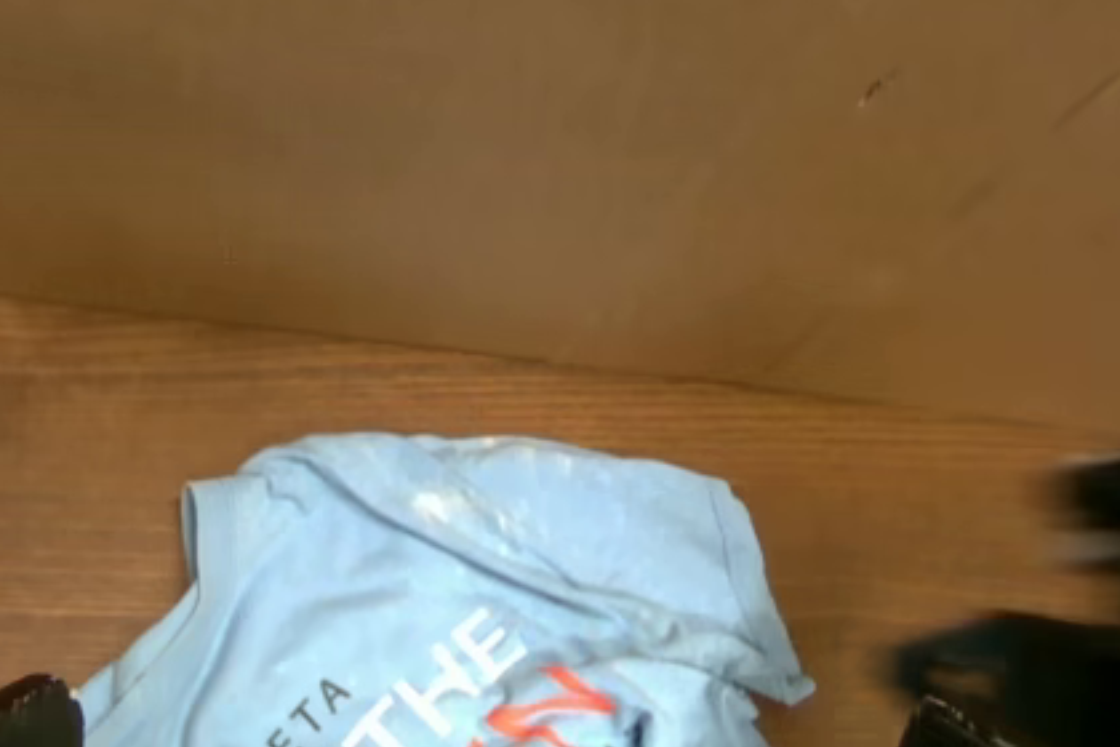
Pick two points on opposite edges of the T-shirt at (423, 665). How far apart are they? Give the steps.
True span ≈ 35.4 cm
Endpoints: (113, 665), (798, 665)
Apparent span = 798 - 113 = 685 px
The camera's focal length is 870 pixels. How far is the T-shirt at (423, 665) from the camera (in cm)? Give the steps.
Distance = focal length · true span / apparent span = 870 · 35.4 / 685 = 45.0 cm
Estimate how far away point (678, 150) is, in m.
0.372
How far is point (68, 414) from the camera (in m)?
0.426
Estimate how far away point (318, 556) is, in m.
0.431
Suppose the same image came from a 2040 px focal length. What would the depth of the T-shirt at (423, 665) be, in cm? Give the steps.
Distance = focal length · true span / apparent span = 2040 · 35.4 / 685 = 105.4 cm
